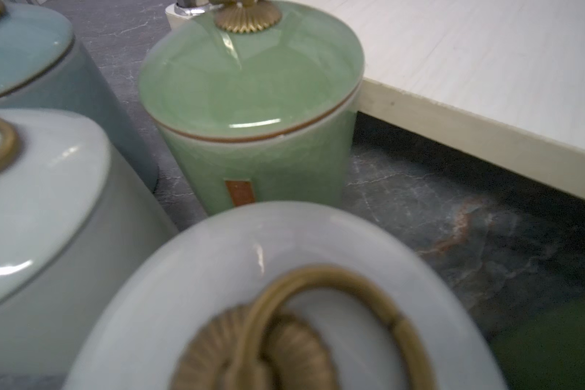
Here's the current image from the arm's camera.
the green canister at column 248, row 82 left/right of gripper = Left.
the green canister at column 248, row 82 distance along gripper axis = 1.8 cm.
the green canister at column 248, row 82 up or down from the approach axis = Up.
